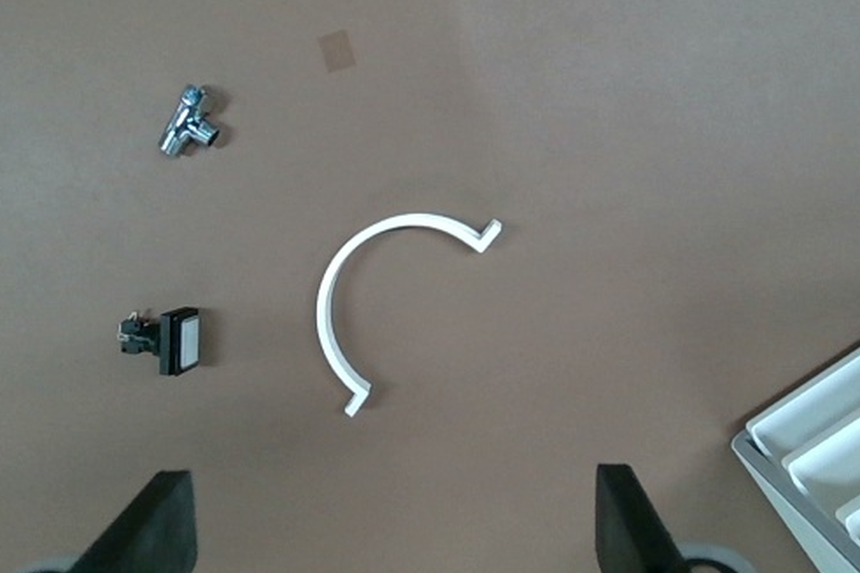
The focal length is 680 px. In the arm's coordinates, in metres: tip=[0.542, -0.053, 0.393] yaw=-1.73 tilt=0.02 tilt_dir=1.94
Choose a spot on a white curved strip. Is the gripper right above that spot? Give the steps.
White curved strip: pixel (407, 221)
Spot straight below the gripper: (437, 253)
Gap right in the picture ≈ -0.024 m
Gap up in the picture ≈ 0.028 m
Picture right, in the arm's axes = (cos(yaw), sin(yaw)) = (cos(-1.73), sin(-1.73)) = (-0.159, -0.987)
Picture up, in the arm's axes = (-sin(yaw), cos(yaw)) = (0.987, -0.159)
Move = gap right · picture right + gap up · picture up = -0.024 · (-0.159, -0.987) + 0.028 · (0.987, -0.159) = (0.031, 0.019) m
Goal = tip + move = (0.542, -0.053) + (0.031, 0.019) = (0.573, -0.034) m
Length of the move = √(0.031² + 0.019²) = 0.036 m
Lined up (within 0.02 m)? 0.036 ≥ 0.02, so no
